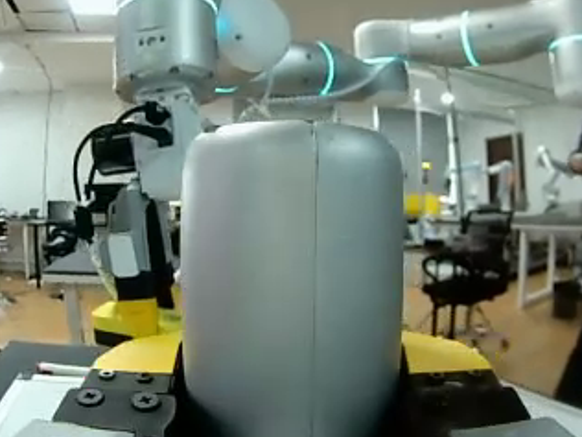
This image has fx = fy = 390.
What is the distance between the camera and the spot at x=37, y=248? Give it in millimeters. 3823
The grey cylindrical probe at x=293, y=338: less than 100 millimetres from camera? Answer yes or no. yes
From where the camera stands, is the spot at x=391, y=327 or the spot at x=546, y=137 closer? spot at x=391, y=327
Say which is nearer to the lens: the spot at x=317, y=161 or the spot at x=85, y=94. spot at x=317, y=161
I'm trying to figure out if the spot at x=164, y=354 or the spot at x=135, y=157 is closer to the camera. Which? spot at x=164, y=354
